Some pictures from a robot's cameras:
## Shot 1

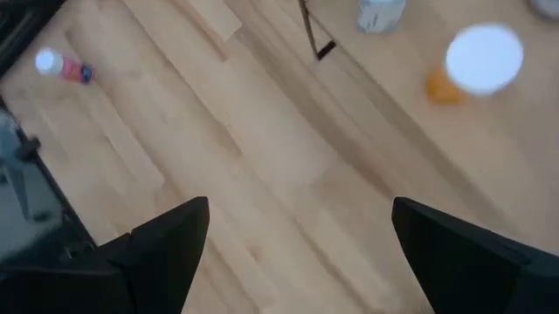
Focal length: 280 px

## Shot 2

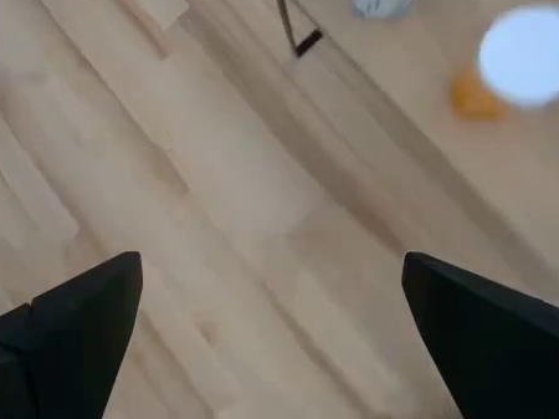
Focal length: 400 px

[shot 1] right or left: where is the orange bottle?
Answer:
right
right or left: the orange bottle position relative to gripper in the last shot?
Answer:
right
